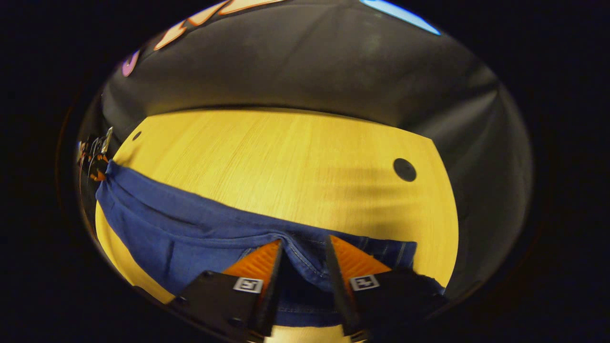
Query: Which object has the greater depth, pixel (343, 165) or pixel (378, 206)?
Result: pixel (343, 165)
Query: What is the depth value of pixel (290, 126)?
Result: 14.2 inches
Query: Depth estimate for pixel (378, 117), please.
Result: 14.9 inches
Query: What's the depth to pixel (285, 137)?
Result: 13.5 inches
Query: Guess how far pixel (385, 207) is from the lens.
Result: 9.8 inches
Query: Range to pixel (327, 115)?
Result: 15.4 inches
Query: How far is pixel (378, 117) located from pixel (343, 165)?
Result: 9.0 inches
